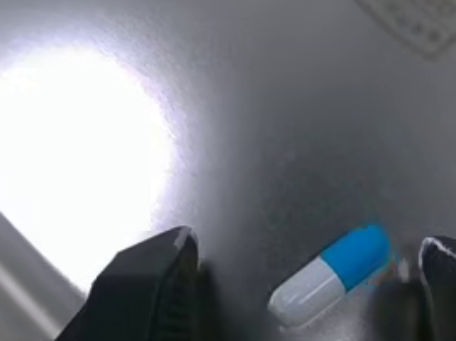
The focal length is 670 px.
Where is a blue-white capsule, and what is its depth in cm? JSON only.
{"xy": [358, 253], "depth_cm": 10.7}
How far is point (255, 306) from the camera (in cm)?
10.8
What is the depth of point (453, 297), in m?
0.099
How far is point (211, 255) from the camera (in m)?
0.110
